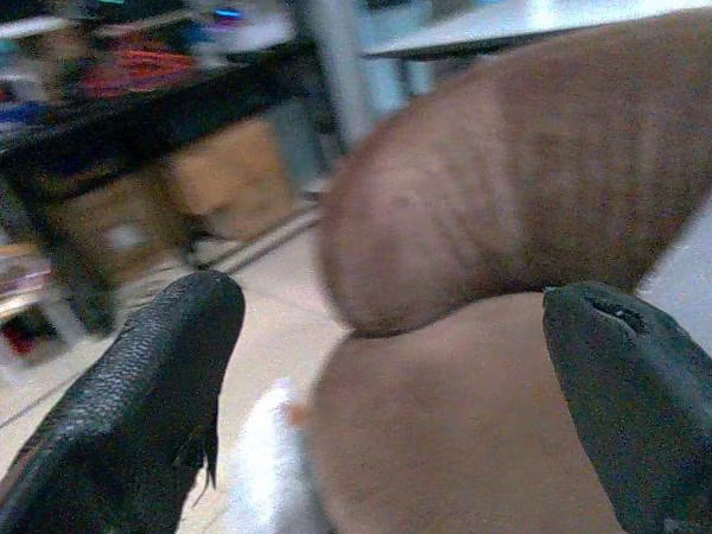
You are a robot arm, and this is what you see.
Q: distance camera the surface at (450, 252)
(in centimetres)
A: ~75.1cm
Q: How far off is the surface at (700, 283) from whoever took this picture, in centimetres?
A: ~45.7cm
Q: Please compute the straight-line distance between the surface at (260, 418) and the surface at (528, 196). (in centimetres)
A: ~52.0cm
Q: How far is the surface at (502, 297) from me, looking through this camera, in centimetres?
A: ~79.6cm
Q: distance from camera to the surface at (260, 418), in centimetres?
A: ~71.2cm
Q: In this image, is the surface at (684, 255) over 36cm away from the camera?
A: Yes
